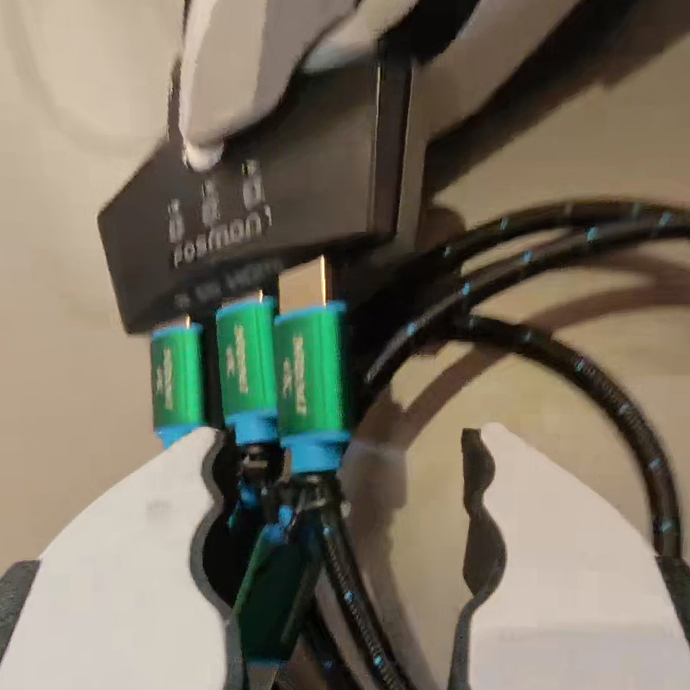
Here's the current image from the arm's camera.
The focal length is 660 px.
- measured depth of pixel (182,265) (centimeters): 16.2
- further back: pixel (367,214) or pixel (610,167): pixel (610,167)
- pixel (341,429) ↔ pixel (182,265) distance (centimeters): 6.0
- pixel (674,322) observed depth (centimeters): 16.0
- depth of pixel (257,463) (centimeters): 14.4
